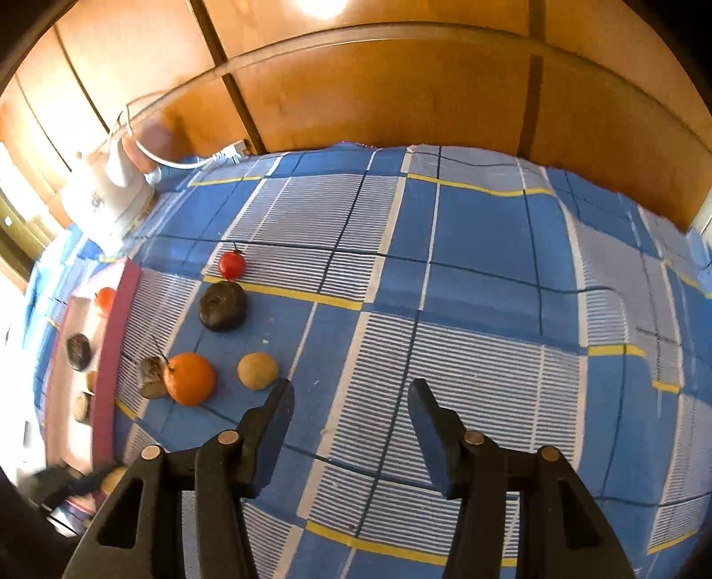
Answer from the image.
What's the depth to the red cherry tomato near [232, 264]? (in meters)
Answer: ~0.222m.
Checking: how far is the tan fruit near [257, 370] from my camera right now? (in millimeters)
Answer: ~171mm.
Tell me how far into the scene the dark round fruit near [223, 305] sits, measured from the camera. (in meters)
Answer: ~0.198m.
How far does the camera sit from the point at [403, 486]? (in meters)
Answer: ~0.136m.
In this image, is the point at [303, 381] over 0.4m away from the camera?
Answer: No.
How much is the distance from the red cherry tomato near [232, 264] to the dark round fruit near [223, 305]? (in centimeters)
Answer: ~4.3cm.
